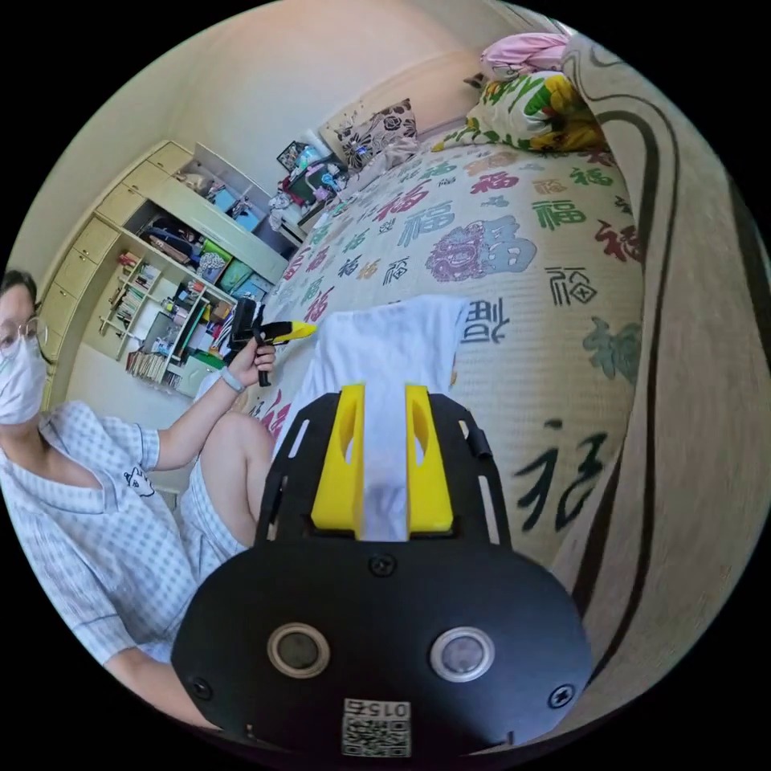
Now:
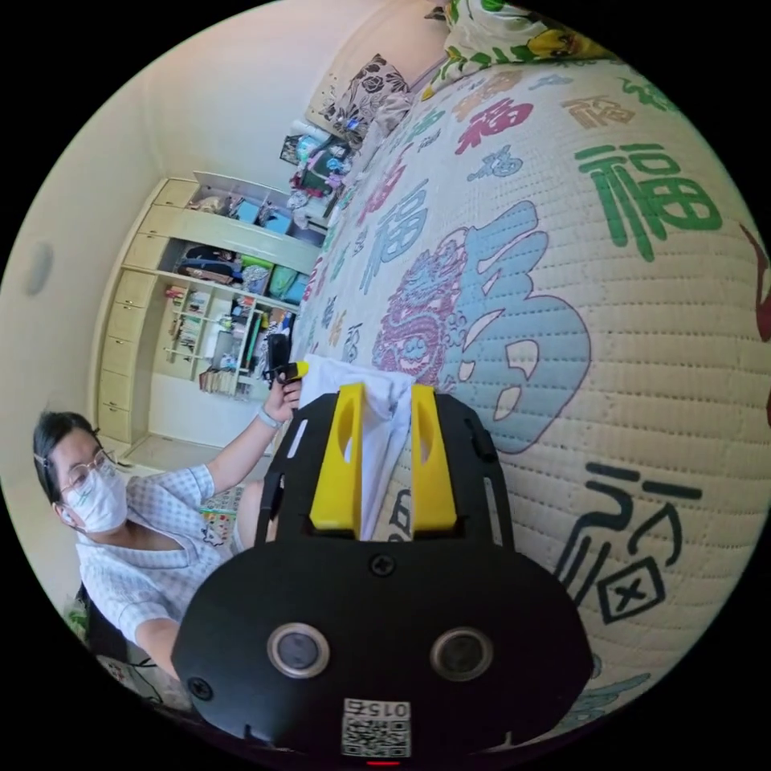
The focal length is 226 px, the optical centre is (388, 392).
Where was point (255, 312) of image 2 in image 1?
[201, 300]
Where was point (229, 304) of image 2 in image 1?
[175, 288]
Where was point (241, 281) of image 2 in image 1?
[196, 265]
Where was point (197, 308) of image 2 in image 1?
[144, 283]
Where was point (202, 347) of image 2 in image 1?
[137, 326]
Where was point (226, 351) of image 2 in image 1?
[161, 335]
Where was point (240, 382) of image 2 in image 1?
[169, 371]
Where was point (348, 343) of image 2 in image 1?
[390, 271]
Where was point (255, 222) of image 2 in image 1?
[228, 212]
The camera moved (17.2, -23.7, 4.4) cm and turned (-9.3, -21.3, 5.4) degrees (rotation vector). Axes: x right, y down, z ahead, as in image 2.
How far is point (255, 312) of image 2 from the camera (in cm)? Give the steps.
In image 1: (201, 300)
Lens distortion: too large to triangulate
Depth ≈ 212.0 cm
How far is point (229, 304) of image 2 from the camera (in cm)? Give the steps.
In image 1: (175, 288)
Lens distortion: too large to triangulate
Depth ≈ 218.6 cm
